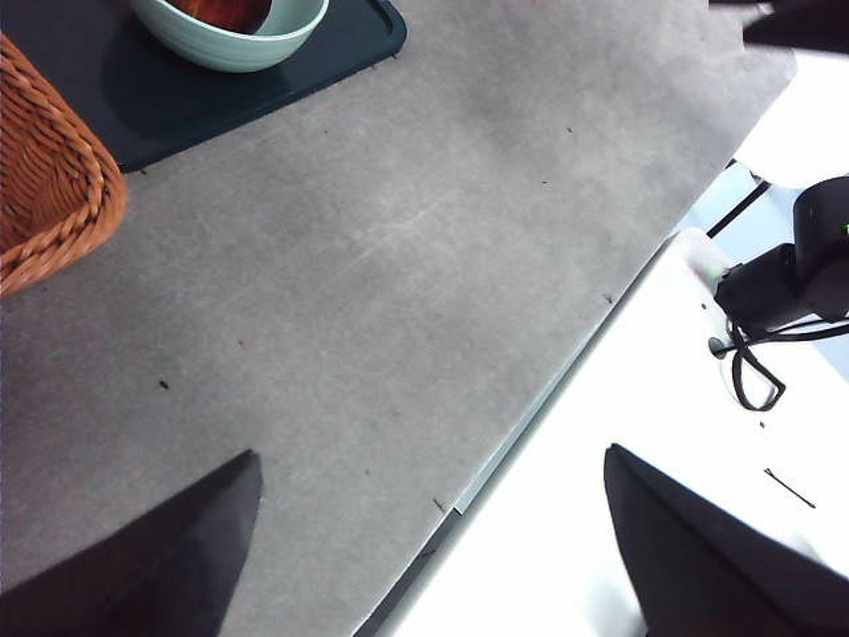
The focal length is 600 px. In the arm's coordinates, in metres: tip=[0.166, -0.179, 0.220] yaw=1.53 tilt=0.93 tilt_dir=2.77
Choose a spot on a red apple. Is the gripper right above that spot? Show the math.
Red apple: pixel (248, 20)
Going straight down, the gripper lands at: (268, 571)
Gap right in the picture: about -0.058 m
Gap up in the picture: about 0.295 m
Picture right, in the arm's axes = (cos(yaw), sin(yaw)) = (cos(1.53), sin(1.53)) = (0.041, 0.999)
Picture up, in the arm's axes = (-sin(yaw), cos(yaw)) = (-0.999, 0.041)
Move = gap right * picture right + gap up * picture up = -0.058 * (0.041, 0.999) + 0.295 * (-0.999, 0.041) = (-0.297, -0.046) m
New position = tip + move = (0.166, -0.179) + (-0.297, -0.046) = (-0.131, -0.225) m
Distance to move = sqrt((-0.297)^2 + (-0.046)^2) = 0.301 m
Lined up (within 0.02 m)? 0.301 >= 0.02, so no
